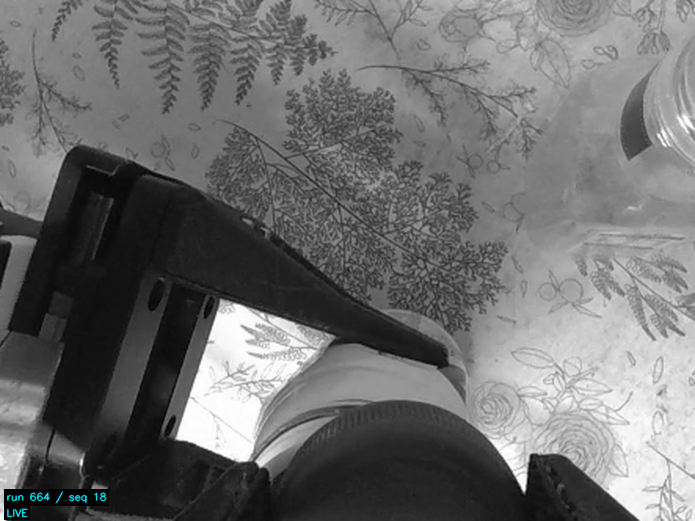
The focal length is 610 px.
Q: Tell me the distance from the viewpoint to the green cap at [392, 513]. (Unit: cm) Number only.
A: 8.6
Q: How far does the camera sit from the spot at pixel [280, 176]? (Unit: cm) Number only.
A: 30.7
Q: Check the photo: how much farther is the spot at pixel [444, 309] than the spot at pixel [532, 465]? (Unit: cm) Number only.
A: 20.4
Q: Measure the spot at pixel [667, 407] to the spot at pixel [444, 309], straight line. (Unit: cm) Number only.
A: 11.4
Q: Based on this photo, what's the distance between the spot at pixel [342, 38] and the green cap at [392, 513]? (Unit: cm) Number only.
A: 26.6
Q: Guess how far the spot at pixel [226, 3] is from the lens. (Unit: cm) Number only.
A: 31.6
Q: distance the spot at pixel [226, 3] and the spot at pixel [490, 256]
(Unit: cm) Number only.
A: 18.3
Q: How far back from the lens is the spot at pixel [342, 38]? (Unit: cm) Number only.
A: 30.8
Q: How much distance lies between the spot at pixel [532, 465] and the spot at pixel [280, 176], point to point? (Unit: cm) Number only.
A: 23.8
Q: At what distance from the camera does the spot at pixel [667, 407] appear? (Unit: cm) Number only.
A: 27.5
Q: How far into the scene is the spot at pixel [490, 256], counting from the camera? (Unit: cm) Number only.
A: 29.1
